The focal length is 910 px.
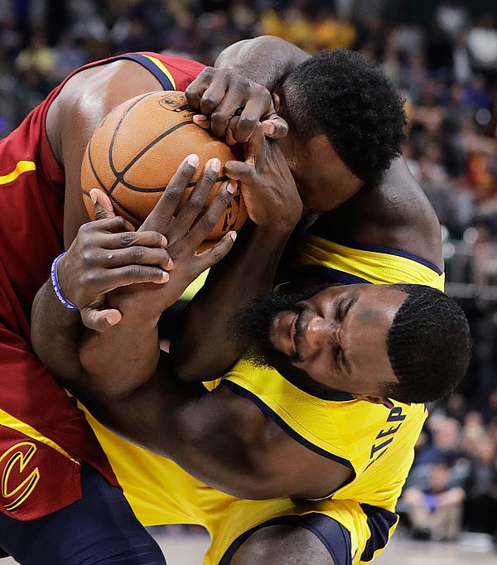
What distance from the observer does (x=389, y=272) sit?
2959 millimetres

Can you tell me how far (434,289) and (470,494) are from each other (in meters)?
6.24

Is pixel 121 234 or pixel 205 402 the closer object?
pixel 121 234

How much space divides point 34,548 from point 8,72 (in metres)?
8.36

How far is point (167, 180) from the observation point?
2.44 metres

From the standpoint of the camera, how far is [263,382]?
9.81 feet

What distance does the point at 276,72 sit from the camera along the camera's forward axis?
9.78 feet

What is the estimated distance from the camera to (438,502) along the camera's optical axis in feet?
27.4

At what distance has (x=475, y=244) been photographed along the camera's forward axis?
9.85 metres

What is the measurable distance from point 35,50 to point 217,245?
938 cm

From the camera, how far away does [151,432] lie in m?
3.07

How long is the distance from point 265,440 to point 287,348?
1.21ft

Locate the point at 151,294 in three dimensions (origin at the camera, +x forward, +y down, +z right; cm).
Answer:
(251, 3, -27)

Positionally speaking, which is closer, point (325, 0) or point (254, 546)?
point (254, 546)

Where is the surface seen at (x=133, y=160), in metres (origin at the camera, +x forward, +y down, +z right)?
(2.44, -0.33, -0.31)

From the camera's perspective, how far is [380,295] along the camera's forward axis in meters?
2.68

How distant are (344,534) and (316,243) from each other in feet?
3.47

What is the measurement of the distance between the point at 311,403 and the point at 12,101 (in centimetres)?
699

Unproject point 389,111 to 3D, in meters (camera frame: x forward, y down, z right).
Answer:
(2.82, -0.53, 0.44)

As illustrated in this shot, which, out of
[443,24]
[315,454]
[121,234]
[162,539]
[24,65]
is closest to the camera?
[121,234]

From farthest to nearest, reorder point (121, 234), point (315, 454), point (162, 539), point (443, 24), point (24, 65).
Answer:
point (443, 24) → point (24, 65) → point (162, 539) → point (315, 454) → point (121, 234)

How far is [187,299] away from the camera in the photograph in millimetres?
6957
